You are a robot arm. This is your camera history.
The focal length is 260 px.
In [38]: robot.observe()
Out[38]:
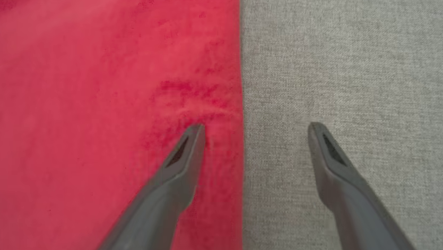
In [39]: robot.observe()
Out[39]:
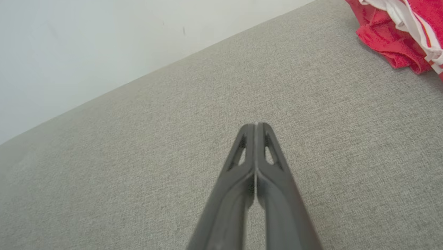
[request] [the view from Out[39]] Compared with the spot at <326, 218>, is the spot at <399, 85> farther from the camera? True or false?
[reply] True.
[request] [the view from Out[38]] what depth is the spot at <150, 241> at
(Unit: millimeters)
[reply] Roughly 70 mm.
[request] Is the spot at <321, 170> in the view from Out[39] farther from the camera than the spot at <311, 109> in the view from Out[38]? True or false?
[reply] True.
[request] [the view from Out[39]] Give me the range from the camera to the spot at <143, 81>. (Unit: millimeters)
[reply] Roughly 479 mm.
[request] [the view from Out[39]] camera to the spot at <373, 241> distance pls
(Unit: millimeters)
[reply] Roughly 137 mm.
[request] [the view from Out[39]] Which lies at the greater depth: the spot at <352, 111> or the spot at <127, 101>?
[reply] The spot at <127, 101>.
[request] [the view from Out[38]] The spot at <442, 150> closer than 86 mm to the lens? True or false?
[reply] False.
